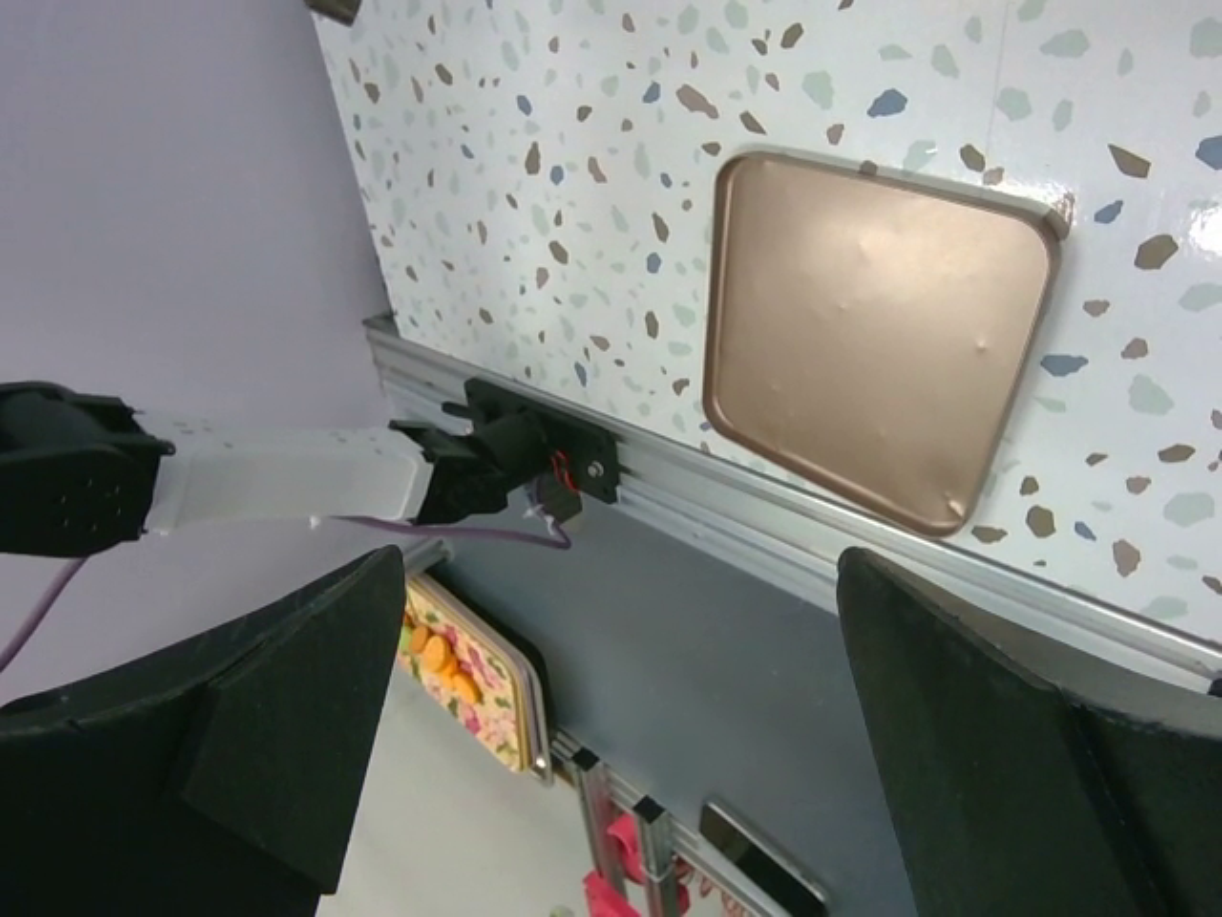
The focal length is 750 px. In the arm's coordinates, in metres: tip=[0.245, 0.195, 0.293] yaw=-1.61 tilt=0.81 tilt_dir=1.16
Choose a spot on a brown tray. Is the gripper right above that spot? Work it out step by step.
Brown tray: at (875, 304)
Where the gripper would land: (1091, 237)
Gap right in the picture ≈ -0.090 m
Gap up in the picture ≈ -0.056 m
Picture right, in the arm's axes = (cos(yaw), sin(yaw)) = (cos(-1.61), sin(-1.61)) = (-0.039, -0.999)
Picture up, in the arm's axes = (-sin(yaw), cos(yaw)) = (0.999, -0.039)
Move = gap right × picture right + gap up × picture up = -0.090 × (-0.039, -0.999) + (-0.056) × (0.999, -0.039) = (-0.052, 0.092) m
Target = tip + move = (0.245, 0.195) + (-0.052, 0.092) = (0.193, 0.287) m
Length of the move = √((-0.052)² + 0.092²) = 0.106 m
Lined up (within 0.02 m)? 0.106 ≥ 0.02, so no
